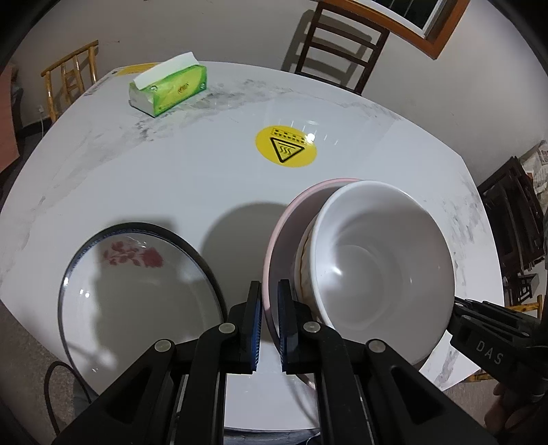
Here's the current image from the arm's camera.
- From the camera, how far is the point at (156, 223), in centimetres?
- Around 22 cm.
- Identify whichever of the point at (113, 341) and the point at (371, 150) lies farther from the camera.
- The point at (371, 150).
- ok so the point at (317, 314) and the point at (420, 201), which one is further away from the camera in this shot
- The point at (420, 201).
